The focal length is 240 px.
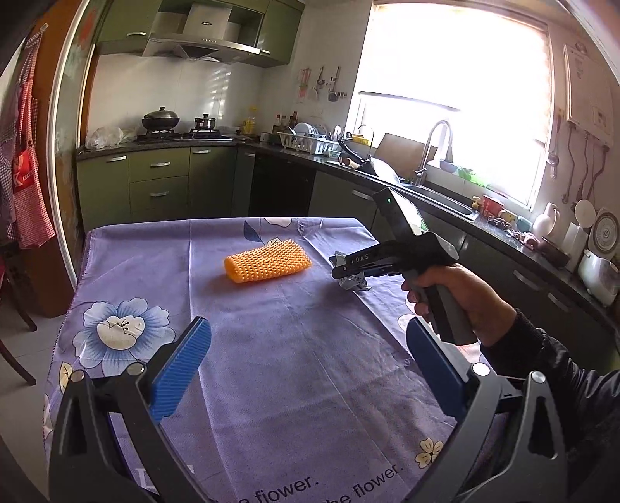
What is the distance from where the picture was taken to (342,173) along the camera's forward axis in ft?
3.693

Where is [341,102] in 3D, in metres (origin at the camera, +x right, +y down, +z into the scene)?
(0.270, -1.221, 1.636)

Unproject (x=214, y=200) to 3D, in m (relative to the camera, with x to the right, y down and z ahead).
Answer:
(-0.776, -0.439, 1.831)

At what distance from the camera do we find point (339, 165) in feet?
3.967

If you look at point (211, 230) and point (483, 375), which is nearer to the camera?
point (483, 375)

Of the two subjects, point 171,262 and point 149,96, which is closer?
point 171,262

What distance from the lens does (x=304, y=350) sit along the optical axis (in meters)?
0.266

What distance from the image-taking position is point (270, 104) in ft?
6.755

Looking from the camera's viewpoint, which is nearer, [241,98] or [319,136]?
[319,136]

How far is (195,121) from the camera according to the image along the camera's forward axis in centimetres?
161.7

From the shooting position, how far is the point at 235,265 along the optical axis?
1.105 feet

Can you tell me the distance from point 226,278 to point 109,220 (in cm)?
159.1

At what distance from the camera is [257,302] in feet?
1.060

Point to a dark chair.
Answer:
(15, 366)

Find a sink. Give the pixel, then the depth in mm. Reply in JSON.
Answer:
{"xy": [442, 194], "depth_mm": 1260}

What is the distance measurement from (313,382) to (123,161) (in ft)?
5.701

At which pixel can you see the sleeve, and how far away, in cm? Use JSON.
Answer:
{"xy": [267, 263], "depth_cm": 37.0}

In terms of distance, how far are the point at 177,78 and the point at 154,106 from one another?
1.078ft

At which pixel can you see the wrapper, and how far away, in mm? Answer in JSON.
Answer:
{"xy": [355, 284], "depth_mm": 380}

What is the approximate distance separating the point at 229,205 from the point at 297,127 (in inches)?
34.35

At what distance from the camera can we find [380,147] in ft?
4.913
